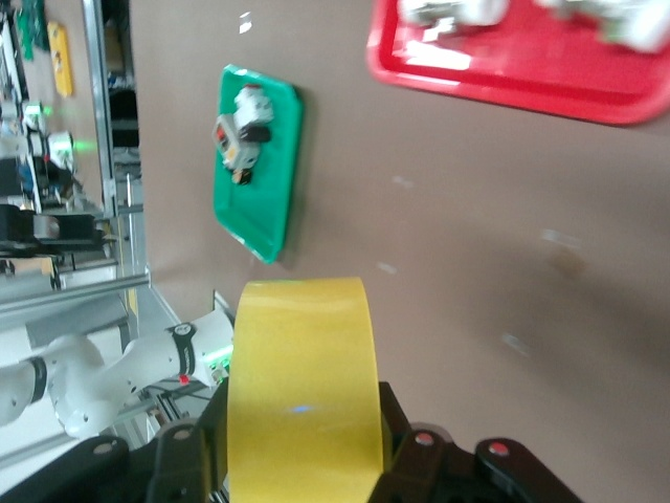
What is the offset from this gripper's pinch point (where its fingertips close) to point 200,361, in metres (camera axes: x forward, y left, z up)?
(0.801, 0.317, -0.198)

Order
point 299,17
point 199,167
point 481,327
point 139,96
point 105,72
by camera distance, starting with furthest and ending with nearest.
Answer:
1. point 105,72
2. point 139,96
3. point 199,167
4. point 299,17
5. point 481,327

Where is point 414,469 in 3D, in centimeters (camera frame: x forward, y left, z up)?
(10.0, -1.9, -5.4)

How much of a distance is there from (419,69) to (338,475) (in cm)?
46.1

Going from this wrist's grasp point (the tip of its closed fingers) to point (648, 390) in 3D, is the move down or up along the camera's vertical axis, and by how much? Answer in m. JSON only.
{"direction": "down", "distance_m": 0.065}

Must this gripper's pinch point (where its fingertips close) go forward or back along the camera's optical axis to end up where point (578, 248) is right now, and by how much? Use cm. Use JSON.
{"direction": "forward", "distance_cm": 22.6}

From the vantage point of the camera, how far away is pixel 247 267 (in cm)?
92.3

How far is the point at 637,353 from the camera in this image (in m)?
0.37

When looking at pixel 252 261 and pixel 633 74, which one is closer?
pixel 633 74

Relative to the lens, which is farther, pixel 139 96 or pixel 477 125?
pixel 139 96

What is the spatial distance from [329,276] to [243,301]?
20.99 inches

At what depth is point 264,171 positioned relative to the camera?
0.78 metres

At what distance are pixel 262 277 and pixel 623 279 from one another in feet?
2.19

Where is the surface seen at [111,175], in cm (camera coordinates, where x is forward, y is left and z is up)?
(196.8, 110.7, 38.0)

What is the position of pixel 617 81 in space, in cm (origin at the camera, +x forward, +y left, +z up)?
(33.4, -23.3, 14.3)

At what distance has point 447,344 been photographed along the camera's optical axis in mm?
531

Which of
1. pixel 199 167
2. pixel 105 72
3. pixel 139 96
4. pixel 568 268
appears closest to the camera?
pixel 568 268

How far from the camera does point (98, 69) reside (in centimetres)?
175.7

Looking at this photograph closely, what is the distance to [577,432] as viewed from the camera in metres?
0.42

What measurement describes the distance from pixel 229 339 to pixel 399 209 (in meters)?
0.64

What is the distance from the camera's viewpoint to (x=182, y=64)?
100.9cm

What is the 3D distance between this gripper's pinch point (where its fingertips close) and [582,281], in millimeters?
340

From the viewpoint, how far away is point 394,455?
0.12 m

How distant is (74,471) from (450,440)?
0.321ft

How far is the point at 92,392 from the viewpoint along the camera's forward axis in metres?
0.78

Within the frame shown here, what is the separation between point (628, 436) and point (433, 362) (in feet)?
0.74

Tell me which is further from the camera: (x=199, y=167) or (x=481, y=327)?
(x=199, y=167)
